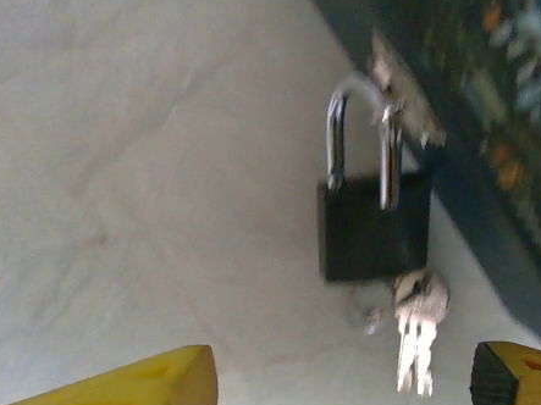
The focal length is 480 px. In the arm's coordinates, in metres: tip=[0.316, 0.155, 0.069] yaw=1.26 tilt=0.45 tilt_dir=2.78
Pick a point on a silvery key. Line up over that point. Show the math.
Silvery key: pixel (420, 305)
Going straight down, the gripper lands at: (340, 300)
Gap right in the image ≈ 0.025 m
Gap up in the image ≈ -0.002 m
Image right, in the arm's axes = (cos(yaw), sin(yaw)) = (cos(1.26), sin(1.26)) = (0.306, 0.952)
Image up, in the arm's axes = (-sin(yaw), cos(yaw)) = (-0.952, 0.306)
Move = gap right × image right + gap up × image up = 0.025 × (0.306, 0.952) + (-0.002) × (-0.952, 0.306) = (0.010, 0.023) m
Goal = tip + move = (0.316, 0.155) + (0.010, 0.023) = (0.326, 0.178) m
Length of the move = √(0.010² + 0.023²) = 0.025 m
Lined up before the move (within 0.02 m)? 0.025 ≥ 0.02, so no
